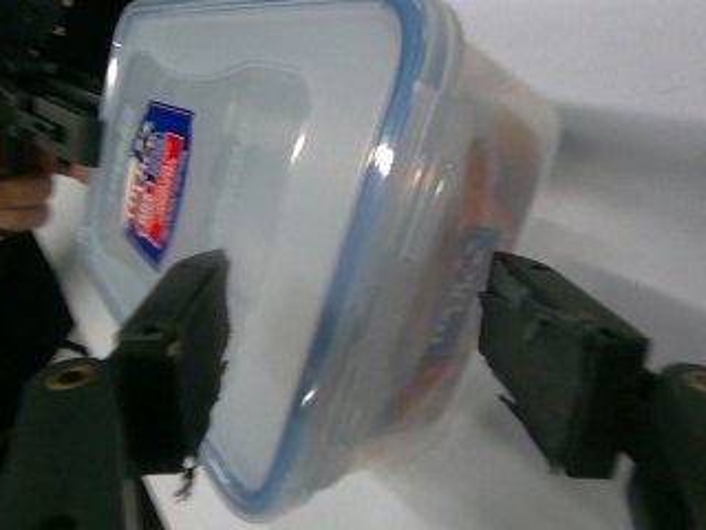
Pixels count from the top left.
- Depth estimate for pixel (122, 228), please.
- 0.196 metres
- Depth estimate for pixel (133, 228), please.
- 0.190 metres
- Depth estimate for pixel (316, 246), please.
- 0.115 metres
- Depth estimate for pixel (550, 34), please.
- 0.193 metres
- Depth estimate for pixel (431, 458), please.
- 0.152 metres
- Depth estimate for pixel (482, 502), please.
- 0.139 metres
